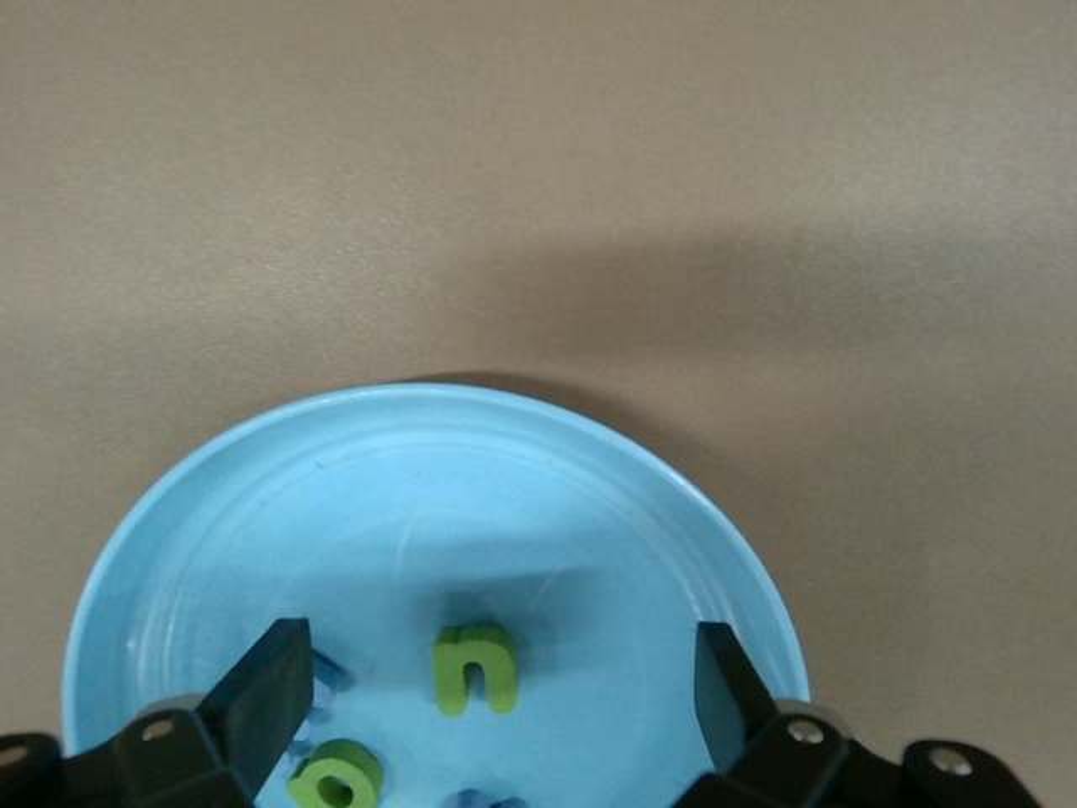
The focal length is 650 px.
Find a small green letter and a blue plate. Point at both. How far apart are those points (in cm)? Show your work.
Small green letter: at (342, 775), depth ≈ 19.2 cm
Blue plate: at (387, 514), depth ≈ 18.4 cm
Gap in the image plane ≈ 8.0 cm
Depth gap = 19.2 - 18.4 = 0.8 cm
Total distance = sqrt(gap in the image plane^2 + depth gap^2) = sqrt(8.0^2 + 0.8^2) = 8.0 cm
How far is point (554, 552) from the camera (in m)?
0.185
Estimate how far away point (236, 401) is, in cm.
18.4
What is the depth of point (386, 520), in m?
0.185
